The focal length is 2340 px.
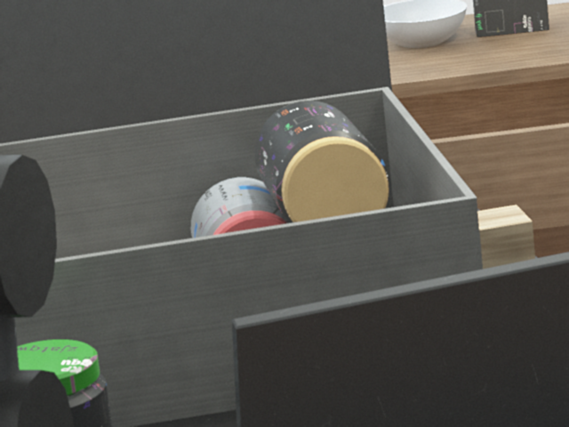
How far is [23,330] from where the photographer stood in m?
1.50

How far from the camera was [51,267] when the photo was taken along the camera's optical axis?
3.912 ft

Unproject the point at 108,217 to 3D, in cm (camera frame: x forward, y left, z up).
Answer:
(179.7, 13.5, -0.3)

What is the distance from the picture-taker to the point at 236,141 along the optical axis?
1.79 meters

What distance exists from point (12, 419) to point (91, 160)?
650 mm

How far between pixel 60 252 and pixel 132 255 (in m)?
0.31

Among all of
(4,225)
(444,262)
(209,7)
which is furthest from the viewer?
(209,7)

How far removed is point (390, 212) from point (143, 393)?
20.0 centimetres

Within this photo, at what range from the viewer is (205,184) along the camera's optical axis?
5.908ft

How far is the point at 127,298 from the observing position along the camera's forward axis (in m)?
1.51

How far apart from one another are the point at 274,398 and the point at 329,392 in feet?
0.10

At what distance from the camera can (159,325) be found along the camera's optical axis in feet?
4.97

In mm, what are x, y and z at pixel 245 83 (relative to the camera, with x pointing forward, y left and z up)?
(2077, 34, 115)

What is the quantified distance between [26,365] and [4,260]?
0.857 feet

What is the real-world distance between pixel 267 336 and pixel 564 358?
0.548 ft

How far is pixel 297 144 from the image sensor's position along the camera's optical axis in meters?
1.62

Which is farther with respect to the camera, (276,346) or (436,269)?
(436,269)

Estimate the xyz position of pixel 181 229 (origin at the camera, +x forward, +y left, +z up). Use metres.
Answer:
(1.808, 0.079, -0.012)

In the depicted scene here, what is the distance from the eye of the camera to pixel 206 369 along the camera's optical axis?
1529 mm

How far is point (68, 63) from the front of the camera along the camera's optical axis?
6.663 feet

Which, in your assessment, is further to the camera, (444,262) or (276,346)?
(444,262)

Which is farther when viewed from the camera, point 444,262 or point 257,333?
point 444,262

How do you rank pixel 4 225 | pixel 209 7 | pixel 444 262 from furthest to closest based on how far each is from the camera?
pixel 209 7
pixel 444 262
pixel 4 225
